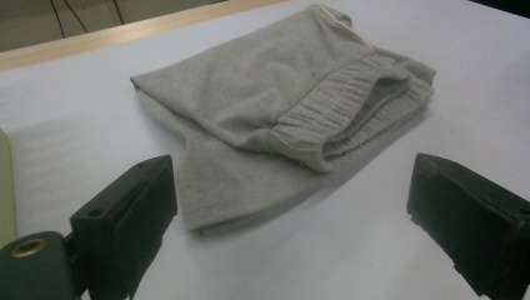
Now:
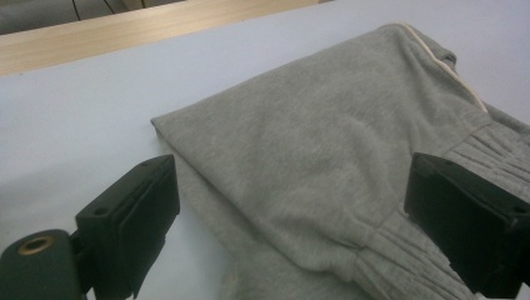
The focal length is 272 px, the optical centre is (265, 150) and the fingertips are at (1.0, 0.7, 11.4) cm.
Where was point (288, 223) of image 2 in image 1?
[227, 123]
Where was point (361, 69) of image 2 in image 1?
[286, 35]
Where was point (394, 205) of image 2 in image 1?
[297, 101]
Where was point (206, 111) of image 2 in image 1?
[171, 70]
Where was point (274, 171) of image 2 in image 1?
[219, 99]
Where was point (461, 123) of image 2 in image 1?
[351, 54]
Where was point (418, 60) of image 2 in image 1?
[325, 23]
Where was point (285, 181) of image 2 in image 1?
[227, 104]
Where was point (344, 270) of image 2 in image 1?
[261, 138]
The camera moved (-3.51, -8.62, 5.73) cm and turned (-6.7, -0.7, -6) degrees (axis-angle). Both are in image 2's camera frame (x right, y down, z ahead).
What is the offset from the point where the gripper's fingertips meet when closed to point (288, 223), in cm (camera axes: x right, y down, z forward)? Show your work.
Match in image 1: (227, 123)
Lens distortion: small
With the camera's turn undone = (227, 123) rotated by (6.7, 0.7, 6) degrees = (234, 87)
Shift in y = 87 - 223 = -136 px
Pixels from centre = 87 - 150 = -63 px
Depth = (focal length * move down - pixels from centre * move ahead) / shift = (272 * (-8.62) - (-63) * 5.73) / (-136) = (-2344.64 - (-360.99)) / (-136) = -1983.65 / (-136) = 14.6 cm
Right of the camera = (x - centre x) * depth / focal length = (288 - 265) * 14.6 / 272 = 1.2 cm
Down from the camera = (y - centre y) * depth / focal length = (223 - 150) * 14.6 / 272 = 3.9 cm
Offset = (right, down, depth) - fingertips = (1.2, 3.9, 14.6) - (1.0, 0.7, 11.4) = (0.2, 3.2, 3.2) cm
Between the fingers? no
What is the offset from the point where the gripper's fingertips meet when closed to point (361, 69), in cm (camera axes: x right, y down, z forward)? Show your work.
Match in image 1: (286, 35)
Lens distortion: small
With the camera's turn undone = (286, 35) rotated by (6.7, 0.7, 6) degrees = (305, -1)
Shift in y = -1 - 69 = -70 px
Pixels from centre = -1 - 150 = -151 px
Depth = (focal length * move down - pixels from centre * move ahead) / shift = (272 * (-8.62) - (-151) * 5.73) / (-70) = (-2344.64 - (-865.23)) / (-70) = -1479.41 / (-70) = 21.1 cm
Right of the camera = (x - centre x) * depth / focal length = (361 - 265) * 21.1 / 272 = 7.4 cm
Down from the camera = (y - centre y) * depth / focal length = (69 - 150) * 21.1 / 272 = -6.3 cm
Offset = (right, down, depth) - fingertips = (7.4, -6.3, 21.1) - (1.0, 0.7, 11.4) = (6.4, -7.0, 9.7) cm
Between the fingers? no
